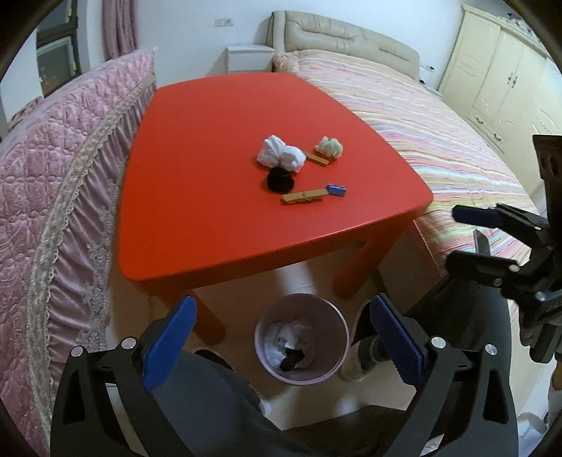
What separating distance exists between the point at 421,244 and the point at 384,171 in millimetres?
213

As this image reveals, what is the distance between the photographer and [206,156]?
1.017 feet

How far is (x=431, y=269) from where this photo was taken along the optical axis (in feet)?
1.342

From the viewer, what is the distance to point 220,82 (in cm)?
54.4

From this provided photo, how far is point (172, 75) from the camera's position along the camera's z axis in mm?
1364

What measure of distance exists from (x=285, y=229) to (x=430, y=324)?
0.318 meters

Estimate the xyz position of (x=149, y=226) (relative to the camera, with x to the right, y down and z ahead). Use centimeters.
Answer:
(-16.4, -1.4, 22.8)

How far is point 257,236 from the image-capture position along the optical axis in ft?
0.787

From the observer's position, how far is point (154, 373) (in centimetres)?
6.0

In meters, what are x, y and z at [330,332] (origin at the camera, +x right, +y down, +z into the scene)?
(0.117, 0.236, 0.499)

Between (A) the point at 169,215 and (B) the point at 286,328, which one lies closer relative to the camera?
(A) the point at 169,215

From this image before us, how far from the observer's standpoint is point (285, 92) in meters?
0.515

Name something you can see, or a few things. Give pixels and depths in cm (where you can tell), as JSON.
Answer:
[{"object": "white crumpled tissue", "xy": [280, 154], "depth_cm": 28.8}, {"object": "striped bed", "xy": [436, 141], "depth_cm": 66.6}, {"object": "wooden clothespin", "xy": [304, 196], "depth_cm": 27.2}, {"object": "green-white wad", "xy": [329, 147], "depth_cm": 32.2}, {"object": "pink quilted bed", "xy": [53, 183]}, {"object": "wooden strip", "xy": [317, 159], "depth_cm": 32.7}]

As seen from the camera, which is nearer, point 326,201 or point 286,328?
point 326,201

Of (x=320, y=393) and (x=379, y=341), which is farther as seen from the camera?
(x=320, y=393)

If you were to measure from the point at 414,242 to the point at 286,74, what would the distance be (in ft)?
2.414

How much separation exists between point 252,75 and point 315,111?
14.97 inches

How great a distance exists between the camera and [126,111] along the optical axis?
0.382 m
